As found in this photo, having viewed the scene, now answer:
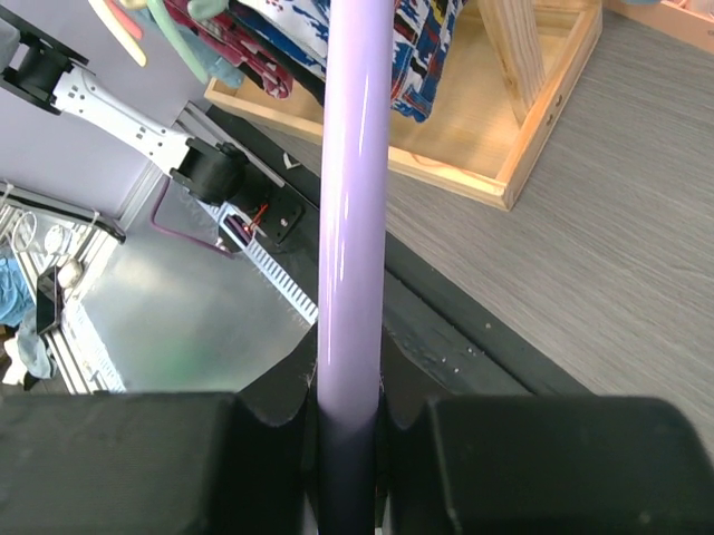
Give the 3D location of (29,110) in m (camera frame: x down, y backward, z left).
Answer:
(-0.253, -0.700, 0.534)

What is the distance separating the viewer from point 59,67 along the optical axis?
0.565m

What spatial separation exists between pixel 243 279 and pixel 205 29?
37.5 cm

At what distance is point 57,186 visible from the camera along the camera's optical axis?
798mm

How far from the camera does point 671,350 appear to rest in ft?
1.358

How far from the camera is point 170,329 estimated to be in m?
0.760

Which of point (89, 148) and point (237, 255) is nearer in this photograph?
point (237, 255)

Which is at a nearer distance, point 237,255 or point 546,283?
point 546,283

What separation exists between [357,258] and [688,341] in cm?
46.0

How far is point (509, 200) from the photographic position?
1.630ft

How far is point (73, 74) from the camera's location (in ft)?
1.861

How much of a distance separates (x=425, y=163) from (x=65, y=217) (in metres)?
0.705

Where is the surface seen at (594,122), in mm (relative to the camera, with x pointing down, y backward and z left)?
(-164, -489, -266)

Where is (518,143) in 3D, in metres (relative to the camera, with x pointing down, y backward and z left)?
(-0.135, -0.474, -0.174)

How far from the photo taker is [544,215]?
49.5 centimetres

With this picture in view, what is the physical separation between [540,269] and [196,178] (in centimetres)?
44.9

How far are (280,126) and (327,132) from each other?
0.654 metres

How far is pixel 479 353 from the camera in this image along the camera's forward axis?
500mm

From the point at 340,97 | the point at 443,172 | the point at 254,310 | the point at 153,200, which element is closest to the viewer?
the point at 340,97

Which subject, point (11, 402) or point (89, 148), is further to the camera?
point (89, 148)

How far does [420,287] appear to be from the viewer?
55.6 centimetres

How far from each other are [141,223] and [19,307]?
2.262 meters

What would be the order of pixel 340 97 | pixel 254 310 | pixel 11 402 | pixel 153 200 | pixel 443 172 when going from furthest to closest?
1. pixel 153 200
2. pixel 254 310
3. pixel 443 172
4. pixel 340 97
5. pixel 11 402
